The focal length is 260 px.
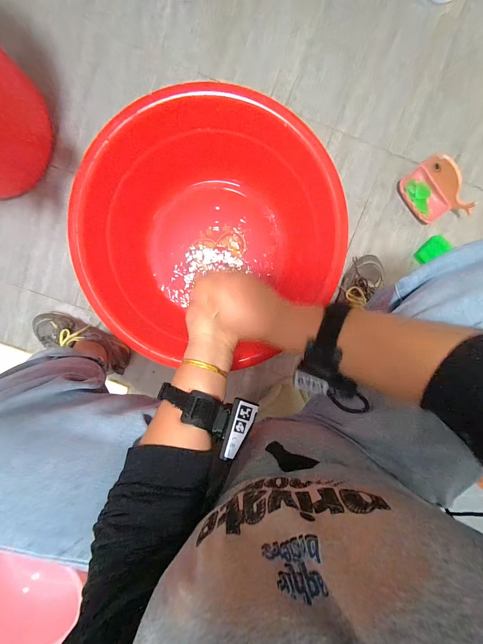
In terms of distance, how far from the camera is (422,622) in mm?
120

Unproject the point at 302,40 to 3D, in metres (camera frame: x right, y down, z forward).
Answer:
(0.130, -0.599, 0.554)

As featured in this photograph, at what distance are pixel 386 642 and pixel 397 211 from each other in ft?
2.329

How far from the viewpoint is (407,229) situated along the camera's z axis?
622 millimetres

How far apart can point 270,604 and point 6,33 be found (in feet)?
3.403

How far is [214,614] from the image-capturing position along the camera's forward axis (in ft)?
0.457

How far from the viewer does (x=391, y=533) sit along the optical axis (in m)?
0.153

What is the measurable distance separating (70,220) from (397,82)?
74.1cm

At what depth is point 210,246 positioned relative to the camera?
24.43 inches

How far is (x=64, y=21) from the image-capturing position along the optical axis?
0.578m

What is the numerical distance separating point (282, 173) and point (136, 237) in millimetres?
327

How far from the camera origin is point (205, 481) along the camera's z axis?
0.932ft

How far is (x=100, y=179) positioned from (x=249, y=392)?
55.3cm

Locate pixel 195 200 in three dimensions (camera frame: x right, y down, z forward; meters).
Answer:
(-0.105, -0.277, 0.593)

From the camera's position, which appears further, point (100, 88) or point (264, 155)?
point (100, 88)

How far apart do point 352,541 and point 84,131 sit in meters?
0.815

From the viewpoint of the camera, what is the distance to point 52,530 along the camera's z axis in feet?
0.782

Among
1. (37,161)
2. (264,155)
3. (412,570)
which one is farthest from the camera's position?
(37,161)

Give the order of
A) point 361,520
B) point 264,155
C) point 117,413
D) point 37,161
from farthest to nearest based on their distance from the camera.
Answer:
1. point 37,161
2. point 264,155
3. point 117,413
4. point 361,520

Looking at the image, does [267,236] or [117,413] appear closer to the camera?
[117,413]

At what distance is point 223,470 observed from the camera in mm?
297

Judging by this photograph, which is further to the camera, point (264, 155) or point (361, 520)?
point (264, 155)

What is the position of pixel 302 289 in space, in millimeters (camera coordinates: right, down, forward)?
(129, -69, 550)
